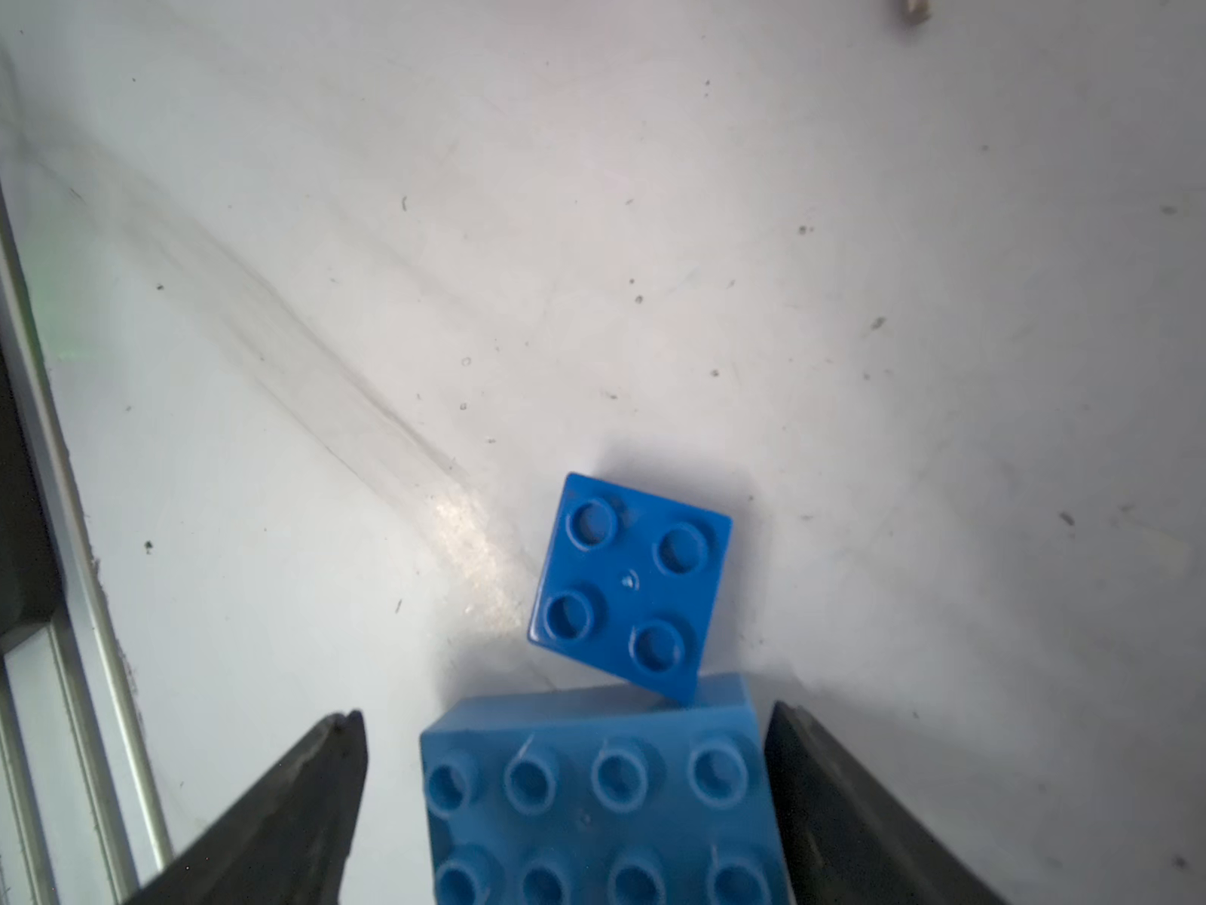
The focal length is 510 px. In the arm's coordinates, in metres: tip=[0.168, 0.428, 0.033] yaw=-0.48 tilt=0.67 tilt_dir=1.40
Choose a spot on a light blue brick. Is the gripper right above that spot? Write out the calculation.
Light blue brick: at (600, 790)
Spot straight below the gripper: (564, 742)
Error right in the image ≈ 0.009 m
Error up in the image ≈ -0.002 m
Image right, in the arm's axes = (cos(yaw), sin(yaw)) = (cos(-0.48), sin(-0.48)) = (0.887, -0.462)
Image up, in the arm's axes = (-sin(yaw), cos(yaw)) = (0.462, 0.887)
Move = error right × image right + error up × image up = 0.009 × (0.887, -0.462) + (-0.002) × (0.462, 0.887) = (0.007, -0.006) m
Target = tip + move = (0.168, 0.428) + (0.007, -0.006) = (0.175, 0.422) m
Distance to move = √(0.007² + (-0.006)²) = 0.009 m
Lined up (within 0.02 m)? 0.009 < 0.02, so yes
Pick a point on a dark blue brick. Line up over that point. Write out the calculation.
Dark blue brick: at (629, 584)
Spot straight below the gripper: (564, 742)
Error right in the image ≈ 0.013 m
Error up in the image ≈ 0.027 m
Image right, in the arm's axes = (cos(yaw), sin(yaw)) = (cos(-0.48), sin(-0.48)) = (0.887, -0.462)
Image up, in the arm's axes = (-sin(yaw), cos(yaw)) = (0.462, 0.887)
Move = error right × image right + error up × image up = 0.013 × (0.887, -0.462) + 0.027 × (0.462, 0.887) = (0.024, 0.018) m
Target = tip + move = (0.168, 0.428) + (0.024, 0.018) = (0.192, 0.446) m
Distance to move = √(0.024² + 0.018²) = 0.030 m
Lined up before the move (within 0.02 m)? 0.030 ≥ 0.02, so no
